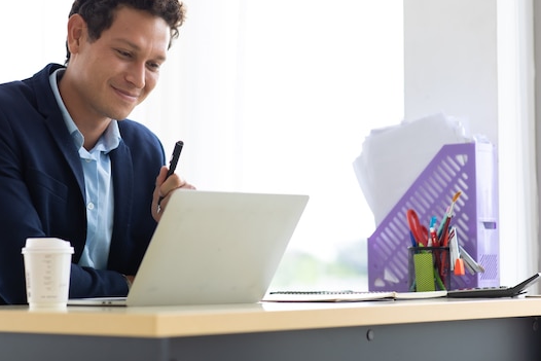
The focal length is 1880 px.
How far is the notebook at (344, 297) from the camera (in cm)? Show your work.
Opposite edges: (264, 297), (447, 296)
True size ≈ 33.2 cm
Size in pixels = √((447 − 264)² + (297 − 296)²) = 183 px
Distance = focal length × true size / size in pixels = 1880 × 33.2 / 183 = 341.1 cm
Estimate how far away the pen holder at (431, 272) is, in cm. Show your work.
Opposite edges: (428, 246), (428, 291)
True size ≈ 9.1 cm
Size in pixels = 291 − 246 = 45 px
Distance = focal length × true size / size in pixels = 1880 × 9.1 / 45 = 380.2 cm
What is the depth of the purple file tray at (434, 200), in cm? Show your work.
Opposite edges: (449, 144), (449, 289)
True size ≈ 30.8 cm
Size in pixels = 289 − 144 = 145 px
Distance = focal length × true size / size in pixels = 1880 × 30.8 / 145 = 399.3 cm
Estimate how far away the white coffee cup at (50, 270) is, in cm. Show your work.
Opposite edges: (47, 237), (47, 310)
True size ≈ 11.5 cm
Size in pixels = 310 − 237 = 73 px
Distance = focal length × true size / size in pixels = 1880 × 11.5 / 73 = 296.2 cm
